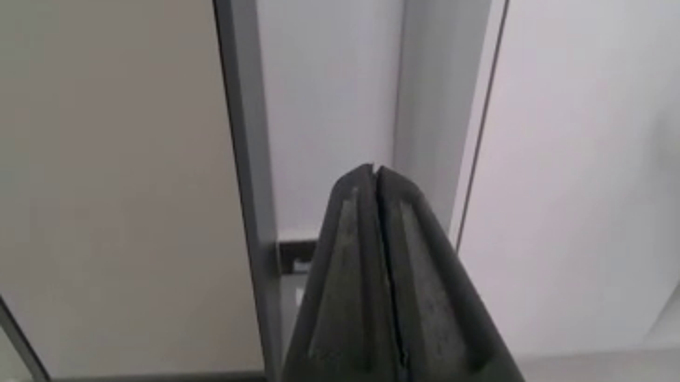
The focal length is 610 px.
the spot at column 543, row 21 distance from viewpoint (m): 0.305
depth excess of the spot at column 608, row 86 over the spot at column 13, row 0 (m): 0.051
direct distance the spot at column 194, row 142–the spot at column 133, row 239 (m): 0.088
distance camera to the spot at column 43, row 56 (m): 0.299
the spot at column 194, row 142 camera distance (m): 0.335
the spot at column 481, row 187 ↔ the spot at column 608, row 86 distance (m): 0.088
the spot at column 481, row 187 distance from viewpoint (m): 0.370
